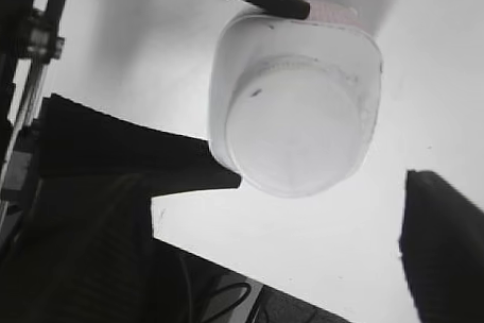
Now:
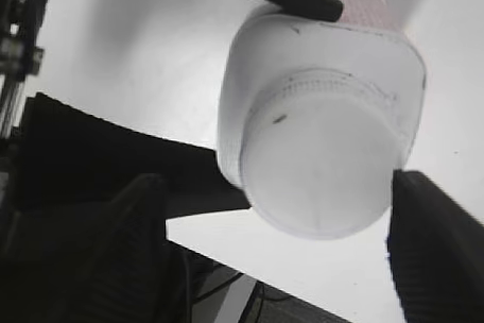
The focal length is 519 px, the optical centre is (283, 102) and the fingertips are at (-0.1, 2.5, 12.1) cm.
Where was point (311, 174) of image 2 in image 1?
[286, 140]
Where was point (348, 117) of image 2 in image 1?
[314, 90]
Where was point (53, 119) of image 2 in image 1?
[66, 115]
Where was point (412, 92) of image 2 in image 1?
[371, 75]
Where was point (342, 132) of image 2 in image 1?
[310, 103]
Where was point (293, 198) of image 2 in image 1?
[272, 159]
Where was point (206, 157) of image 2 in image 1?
[199, 145]
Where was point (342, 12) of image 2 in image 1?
[310, 11]
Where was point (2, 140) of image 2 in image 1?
[25, 128]
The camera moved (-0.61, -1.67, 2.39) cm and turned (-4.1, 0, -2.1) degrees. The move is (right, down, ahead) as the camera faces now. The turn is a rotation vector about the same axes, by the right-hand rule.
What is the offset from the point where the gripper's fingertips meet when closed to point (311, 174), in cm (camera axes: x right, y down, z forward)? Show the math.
Same point in image 1: (286, 140)
Lens distortion: small
With the camera's turn undone = (286, 140) rotated by (4.1, 0, 2.1) degrees = (285, 103)
Parallax in y = 103 - 174 = -71 px
Pixels from centre = 103 - 102 = 1 px
Depth = (focal length · move down - pixels from centre · move ahead) / parallax = (519 · (-1.67) - 1 · 2.39) / (-71) = (-866.73 - 2.39) / (-71) = -869.12 / (-71) = 12.2 cm
Right of the camera = (x - centre x) · depth / focal length = (311 - 283) · 12.2 / 519 = 0.7 cm
Down from the camera = (y - centre y) · depth / focal length = (174 - 102) · 12.2 / 519 = 1.7 cm
From the fingertips = (right, down, depth) - fingertips = (0.7, 1.7, 12.2) - (-0.1, 2.5, 12.1) = (0.8, -0.8, 0.1) cm
Is that point where the fingertips would close? yes
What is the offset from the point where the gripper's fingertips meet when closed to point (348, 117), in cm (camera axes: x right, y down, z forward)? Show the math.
Same point in image 1: (314, 90)
Lens distortion: small
With the camera's turn undone = (314, 90) rotated by (4.1, 0, 2.1) degrees = (315, 54)
Parallax in y = 54 - 117 = -63 px
Pixels from centre = 54 - 102 = -48 px
Depth = (focal length · move down - pixels from centre · move ahead) / parallax = (519 · (-1.67) - (-48) · 2.39) / (-63) = (-866.73 - (-114.72)) / (-63) = -752.01 / (-63) = 11.9 cm
Right of the camera = (x - centre x) · depth / focal length = (348 - 283) · 11.9 / 519 = 1.5 cm
Down from the camera = (y - centre y) · depth / focal length = (117 - 102) · 11.9 / 519 = 0.3 cm
From the fingertips = (right, down, depth) - fingertips = (1.5, 0.3, 11.9) - (-0.1, 2.5, 12.1) = (1.6, -2.2, -0.2) cm
Is that point where the fingertips would close? no
